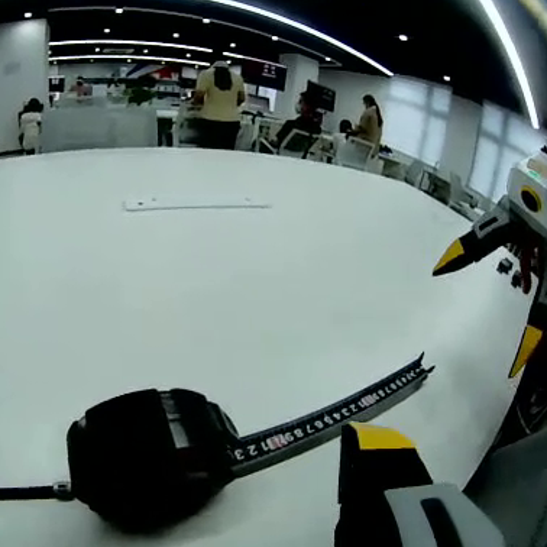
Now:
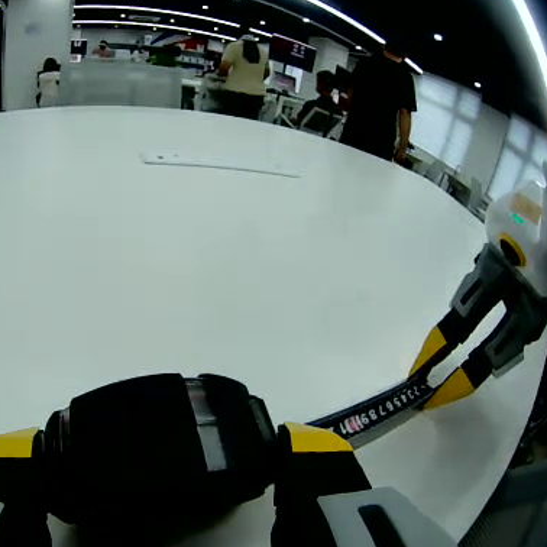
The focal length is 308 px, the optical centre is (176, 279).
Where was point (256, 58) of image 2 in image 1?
[228, 85]
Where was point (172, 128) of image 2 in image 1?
[151, 169]
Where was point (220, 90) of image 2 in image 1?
[196, 118]
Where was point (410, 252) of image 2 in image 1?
[384, 265]
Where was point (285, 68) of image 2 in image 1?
[258, 90]
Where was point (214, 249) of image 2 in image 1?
[194, 290]
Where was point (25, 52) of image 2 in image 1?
[5, 92]
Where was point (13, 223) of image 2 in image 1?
[13, 279]
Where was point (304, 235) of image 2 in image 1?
[278, 265]
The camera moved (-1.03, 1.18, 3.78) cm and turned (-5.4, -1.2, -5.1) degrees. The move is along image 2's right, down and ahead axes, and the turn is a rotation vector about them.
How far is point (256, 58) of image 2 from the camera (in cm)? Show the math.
Match in image 1: (228, 85)
Lens distortion: too large to triangulate
Depth ≈ 241.4 cm
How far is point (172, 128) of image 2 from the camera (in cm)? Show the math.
Match in image 1: (151, 169)
Lens distortion: too large to triangulate
Depth ≈ 69.6 cm
